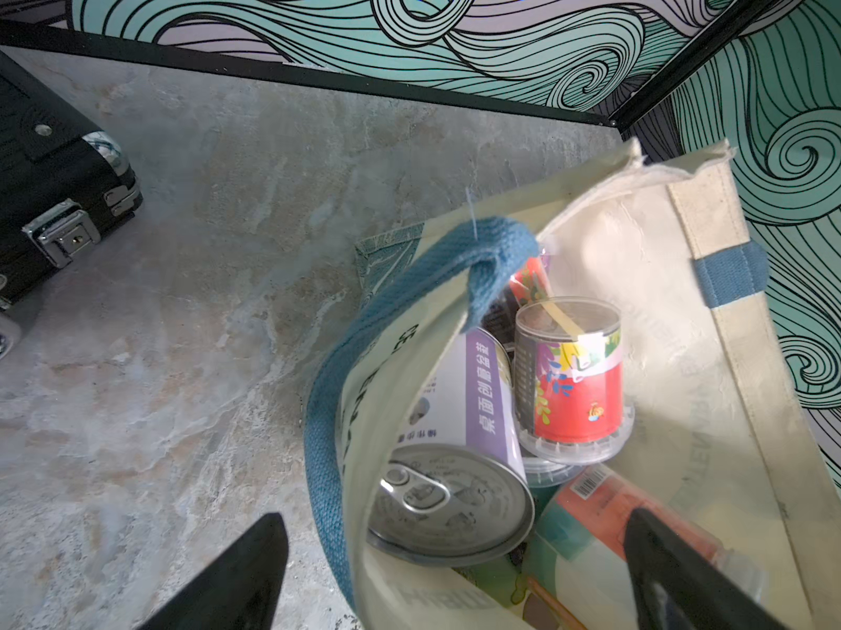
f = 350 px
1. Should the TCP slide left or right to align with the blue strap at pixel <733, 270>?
Right
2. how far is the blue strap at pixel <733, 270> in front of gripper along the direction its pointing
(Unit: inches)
7.4 inches
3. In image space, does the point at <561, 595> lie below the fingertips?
Yes
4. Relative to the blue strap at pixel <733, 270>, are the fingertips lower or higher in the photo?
Lower
